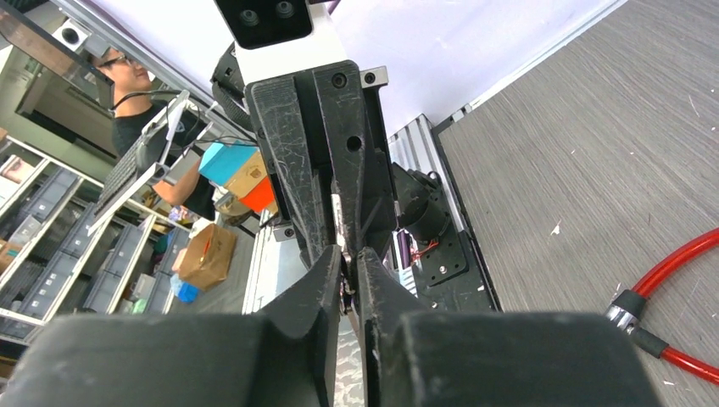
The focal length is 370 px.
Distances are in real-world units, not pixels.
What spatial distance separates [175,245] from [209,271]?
123.4cm

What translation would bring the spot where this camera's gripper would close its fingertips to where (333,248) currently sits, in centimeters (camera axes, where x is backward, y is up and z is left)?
(1.3, 0.3, 0.5)

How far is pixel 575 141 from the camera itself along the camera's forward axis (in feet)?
1.657

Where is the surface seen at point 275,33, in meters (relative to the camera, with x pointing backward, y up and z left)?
(-0.189, 0.091, 0.041)

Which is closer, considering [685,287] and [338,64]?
[338,64]

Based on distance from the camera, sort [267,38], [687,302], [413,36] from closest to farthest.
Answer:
1. [267,38]
2. [687,302]
3. [413,36]

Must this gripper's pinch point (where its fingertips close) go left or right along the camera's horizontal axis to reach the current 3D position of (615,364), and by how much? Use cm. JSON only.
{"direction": "right", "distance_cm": 2.5}

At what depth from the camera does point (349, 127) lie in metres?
0.176

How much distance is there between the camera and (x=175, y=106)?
0.694m

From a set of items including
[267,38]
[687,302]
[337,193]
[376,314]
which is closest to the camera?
[376,314]

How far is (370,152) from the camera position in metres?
0.196

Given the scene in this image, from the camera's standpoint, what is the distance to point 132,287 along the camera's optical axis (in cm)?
364.9

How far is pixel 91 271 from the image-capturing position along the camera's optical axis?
11.400 ft

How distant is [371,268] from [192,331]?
0.083 metres

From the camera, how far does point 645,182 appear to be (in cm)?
41.3

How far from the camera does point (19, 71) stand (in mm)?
3719

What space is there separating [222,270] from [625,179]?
3.245 m

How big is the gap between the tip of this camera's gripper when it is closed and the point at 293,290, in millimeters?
56

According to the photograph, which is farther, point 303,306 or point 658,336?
point 658,336

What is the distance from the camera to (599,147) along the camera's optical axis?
0.476 meters

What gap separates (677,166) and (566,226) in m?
0.126

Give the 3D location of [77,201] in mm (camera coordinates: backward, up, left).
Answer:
(-3756, 70, 2872)

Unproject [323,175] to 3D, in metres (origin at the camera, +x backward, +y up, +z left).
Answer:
(-0.179, 0.016, 0.015)

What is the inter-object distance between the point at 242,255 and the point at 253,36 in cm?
322.4

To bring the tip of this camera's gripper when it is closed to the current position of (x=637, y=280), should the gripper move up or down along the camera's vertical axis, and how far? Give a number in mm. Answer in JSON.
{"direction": "down", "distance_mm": 56}

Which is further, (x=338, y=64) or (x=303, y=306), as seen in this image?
(x=338, y=64)

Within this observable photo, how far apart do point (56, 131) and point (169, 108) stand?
4.389 metres
